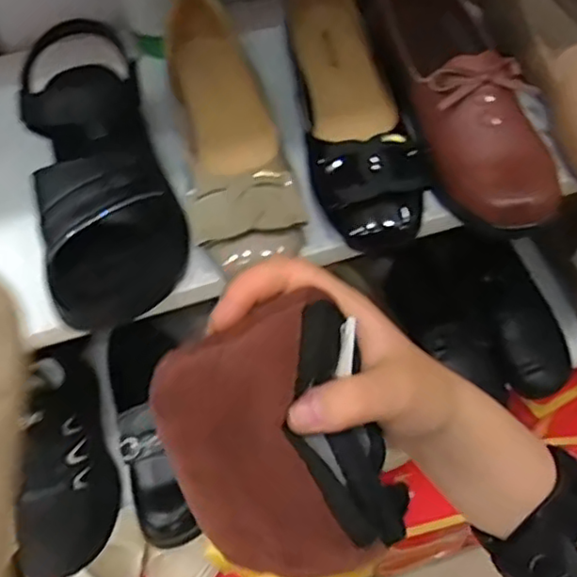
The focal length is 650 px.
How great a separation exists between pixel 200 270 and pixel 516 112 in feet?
0.773

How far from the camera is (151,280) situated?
0.418 m

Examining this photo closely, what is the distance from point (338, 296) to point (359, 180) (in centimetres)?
14.7

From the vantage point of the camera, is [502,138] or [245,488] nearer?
[245,488]

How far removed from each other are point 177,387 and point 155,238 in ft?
0.661

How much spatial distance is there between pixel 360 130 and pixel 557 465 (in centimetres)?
25.8

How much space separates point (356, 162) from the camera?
1.344ft

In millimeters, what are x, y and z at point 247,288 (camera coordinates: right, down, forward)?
(-17, 0, 266)

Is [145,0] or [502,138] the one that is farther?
[145,0]

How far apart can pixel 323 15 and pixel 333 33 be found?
1.5 cm

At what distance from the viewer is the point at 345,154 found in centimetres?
41.1

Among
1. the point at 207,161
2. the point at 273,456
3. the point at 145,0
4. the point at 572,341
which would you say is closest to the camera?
the point at 273,456

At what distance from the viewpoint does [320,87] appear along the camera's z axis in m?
0.489

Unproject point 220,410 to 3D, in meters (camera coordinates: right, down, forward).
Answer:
(-0.023, 0.042, 0.226)

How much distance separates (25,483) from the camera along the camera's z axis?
25.13 inches

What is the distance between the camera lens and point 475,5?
1.785 ft

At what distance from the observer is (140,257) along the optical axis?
413 mm

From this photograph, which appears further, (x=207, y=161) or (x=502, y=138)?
(x=207, y=161)

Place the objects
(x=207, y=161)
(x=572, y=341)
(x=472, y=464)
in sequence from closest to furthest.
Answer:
(x=472, y=464) → (x=207, y=161) → (x=572, y=341)

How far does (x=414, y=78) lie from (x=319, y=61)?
8.6 cm

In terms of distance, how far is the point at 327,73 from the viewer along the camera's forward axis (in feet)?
1.615

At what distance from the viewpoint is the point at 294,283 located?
278 millimetres

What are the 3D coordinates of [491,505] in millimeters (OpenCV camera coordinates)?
(107, 114, 336)
